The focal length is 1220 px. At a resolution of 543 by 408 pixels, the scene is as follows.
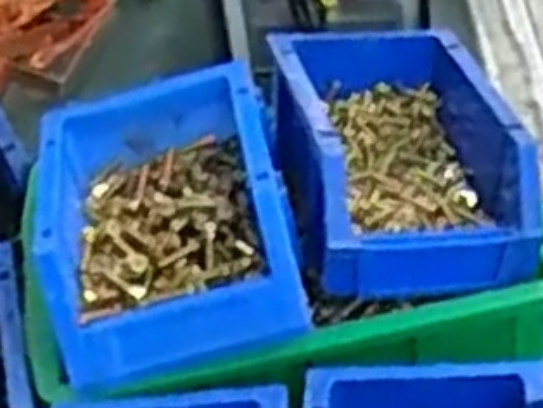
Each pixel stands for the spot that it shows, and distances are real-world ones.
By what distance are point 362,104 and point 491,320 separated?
0.501 feet

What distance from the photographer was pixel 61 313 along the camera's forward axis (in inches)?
20.48

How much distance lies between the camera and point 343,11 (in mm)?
709

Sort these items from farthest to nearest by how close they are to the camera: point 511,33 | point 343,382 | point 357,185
point 511,33, point 357,185, point 343,382

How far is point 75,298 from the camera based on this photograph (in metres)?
0.526

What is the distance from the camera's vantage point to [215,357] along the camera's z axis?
1.722 feet

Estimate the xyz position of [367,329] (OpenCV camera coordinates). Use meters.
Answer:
(0.042, 0.055, 0.534)

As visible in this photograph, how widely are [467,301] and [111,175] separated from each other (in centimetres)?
19.3

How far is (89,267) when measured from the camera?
0.548 m

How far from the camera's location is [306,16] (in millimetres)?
703

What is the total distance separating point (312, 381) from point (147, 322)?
0.075 m

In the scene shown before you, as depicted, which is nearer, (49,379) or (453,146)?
(49,379)

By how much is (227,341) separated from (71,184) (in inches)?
4.81

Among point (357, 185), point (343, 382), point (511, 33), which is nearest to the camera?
point (343, 382)

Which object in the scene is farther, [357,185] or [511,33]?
[511,33]

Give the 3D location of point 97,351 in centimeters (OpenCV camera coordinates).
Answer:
(-7.3, 6.3, 52.1)

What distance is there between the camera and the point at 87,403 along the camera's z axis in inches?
20.50

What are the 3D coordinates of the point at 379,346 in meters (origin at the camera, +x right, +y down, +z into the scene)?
(0.048, 0.063, 0.538)

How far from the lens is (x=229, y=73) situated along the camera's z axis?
0.601 m

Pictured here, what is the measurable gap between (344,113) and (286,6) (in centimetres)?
9.6

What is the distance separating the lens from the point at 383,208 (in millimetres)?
575

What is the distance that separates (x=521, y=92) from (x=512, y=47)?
57 millimetres
